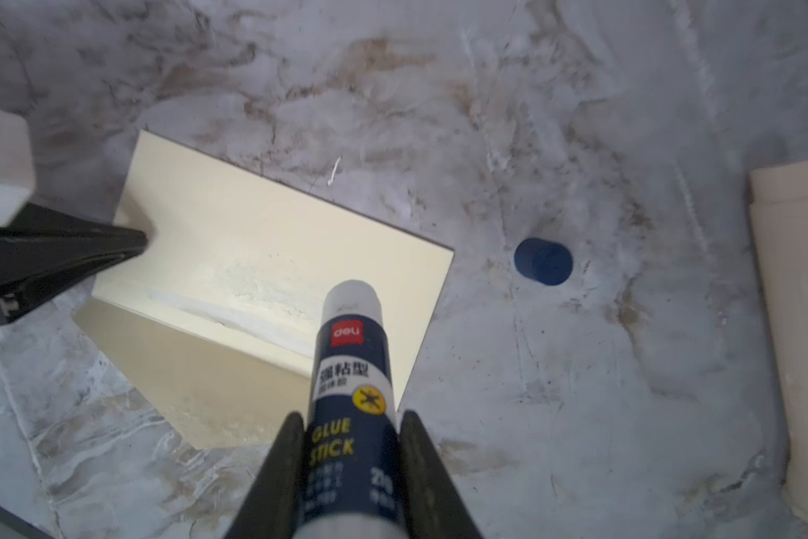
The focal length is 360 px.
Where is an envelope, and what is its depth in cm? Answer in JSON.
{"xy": [269, 249], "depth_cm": 23.6}
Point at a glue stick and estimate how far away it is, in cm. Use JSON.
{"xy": [349, 354], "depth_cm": 10.7}
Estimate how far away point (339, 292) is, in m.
0.139
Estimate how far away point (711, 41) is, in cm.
22.7
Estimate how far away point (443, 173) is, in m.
0.233
